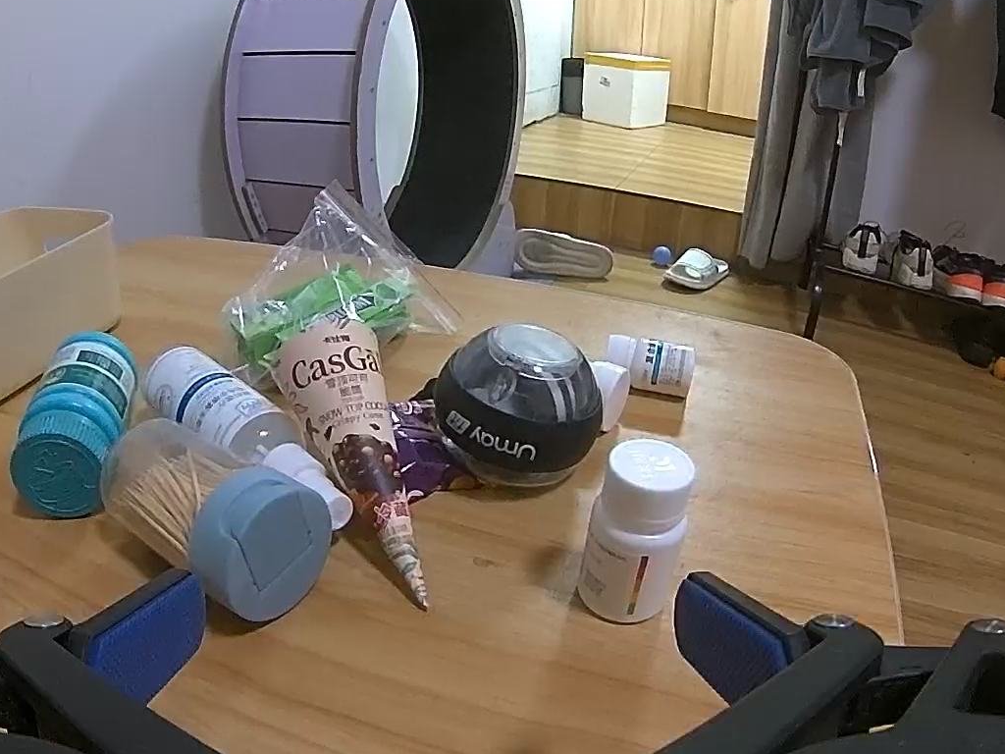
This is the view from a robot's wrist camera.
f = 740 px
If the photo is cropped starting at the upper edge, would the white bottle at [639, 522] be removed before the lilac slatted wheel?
no
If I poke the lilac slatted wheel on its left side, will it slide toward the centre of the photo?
yes
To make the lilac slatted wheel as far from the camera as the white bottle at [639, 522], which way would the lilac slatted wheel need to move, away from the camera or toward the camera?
toward the camera
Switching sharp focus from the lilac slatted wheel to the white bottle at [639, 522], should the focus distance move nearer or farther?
nearer
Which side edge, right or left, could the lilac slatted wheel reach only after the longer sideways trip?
right
